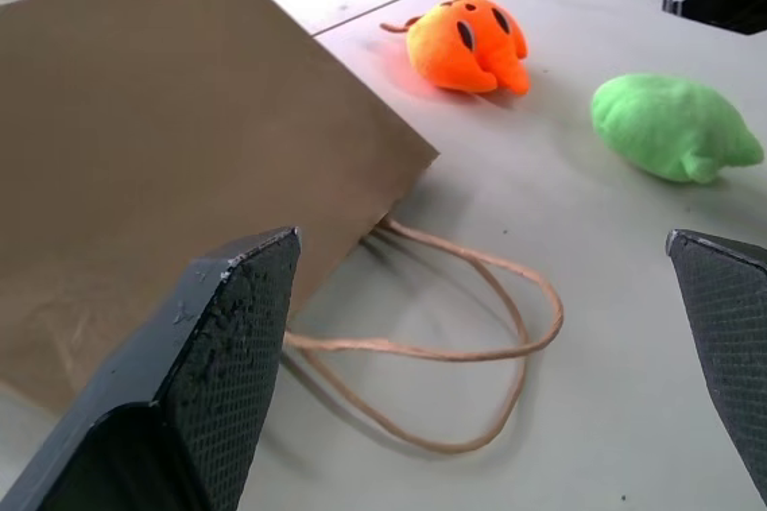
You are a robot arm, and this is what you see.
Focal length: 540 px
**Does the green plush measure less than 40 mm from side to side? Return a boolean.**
false

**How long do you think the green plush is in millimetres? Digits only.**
111

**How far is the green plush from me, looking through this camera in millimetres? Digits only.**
299

